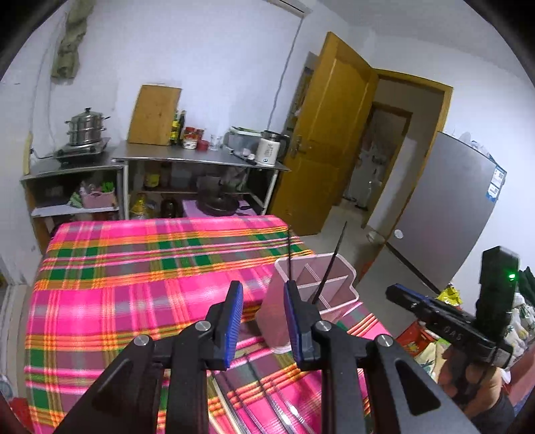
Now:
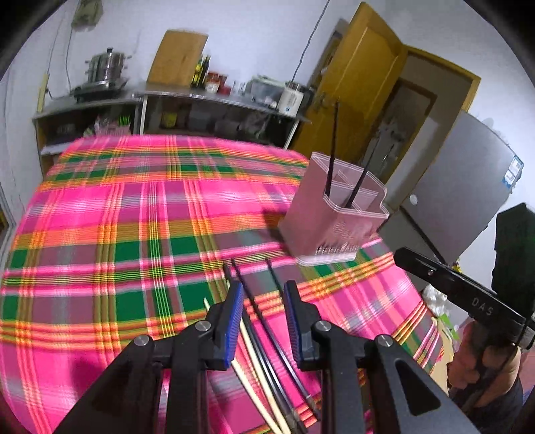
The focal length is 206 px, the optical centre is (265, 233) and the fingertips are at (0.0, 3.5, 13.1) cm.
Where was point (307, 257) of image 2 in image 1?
[282, 346]
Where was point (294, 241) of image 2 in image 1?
[269, 332]
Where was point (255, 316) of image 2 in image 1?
[238, 404]
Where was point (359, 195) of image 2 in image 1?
[327, 285]
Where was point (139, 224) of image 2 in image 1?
[134, 332]
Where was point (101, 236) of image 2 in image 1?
[105, 343]
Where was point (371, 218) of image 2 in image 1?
[340, 308]
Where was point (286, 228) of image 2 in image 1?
[262, 320]
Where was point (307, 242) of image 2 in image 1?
[282, 330]
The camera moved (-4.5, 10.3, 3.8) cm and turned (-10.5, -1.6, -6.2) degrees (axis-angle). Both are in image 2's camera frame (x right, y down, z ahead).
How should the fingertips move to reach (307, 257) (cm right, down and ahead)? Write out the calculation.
In image 1: (282, 346)
Lens distortion: too large to triangulate
Estimated depth ≈ 31.6 cm
Right of the camera ≈ 6.6 cm
Down from the camera ≈ 3.7 cm
From the fingertips = (right, down, depth) - fingertips = (6.6, 3.7, 31.6) - (0.0, 3.5, 13.1) = (6.6, 0.2, 18.5) cm
If I closed now, would that point be between the fingertips? no
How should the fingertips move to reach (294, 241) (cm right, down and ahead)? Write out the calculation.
In image 1: (269, 332)
Lens distortion: too large to triangulate
Estimated depth ≈ 32.6 cm
Right of the camera = (x - centre x) · depth / focal length = (294 - 265) · 32.6 / 206 = 4.6 cm
Down from the camera = (y - centre y) · depth / focal length = (241 - 233) · 32.6 / 206 = 1.3 cm
From the fingertips = (right, down, depth) - fingertips = (4.6, 1.3, 32.6) - (0.0, 3.5, 13.1) = (4.6, -2.2, 19.5) cm
If I closed now, would that point be between the fingertips? no
